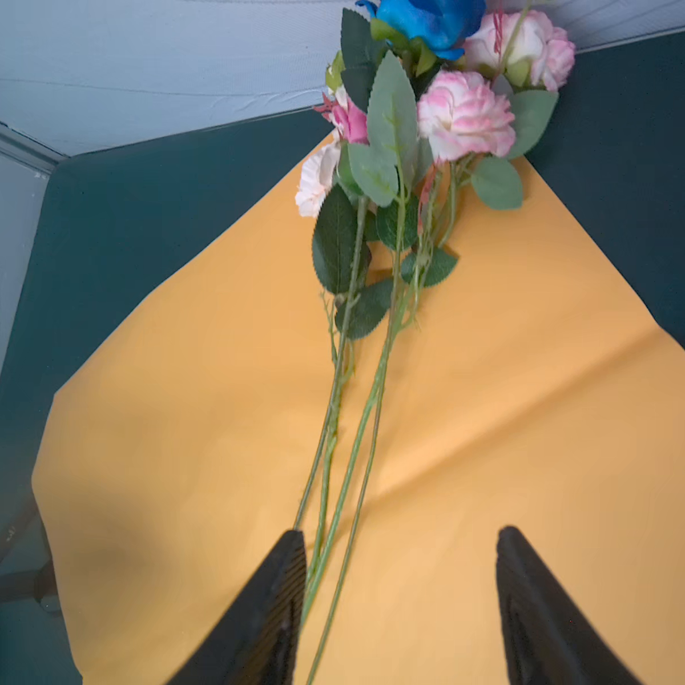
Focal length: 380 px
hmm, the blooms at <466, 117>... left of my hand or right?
right
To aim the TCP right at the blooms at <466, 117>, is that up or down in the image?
up
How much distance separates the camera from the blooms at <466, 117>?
22.9 centimeters
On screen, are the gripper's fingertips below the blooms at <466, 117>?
yes
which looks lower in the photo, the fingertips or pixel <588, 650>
pixel <588, 650>
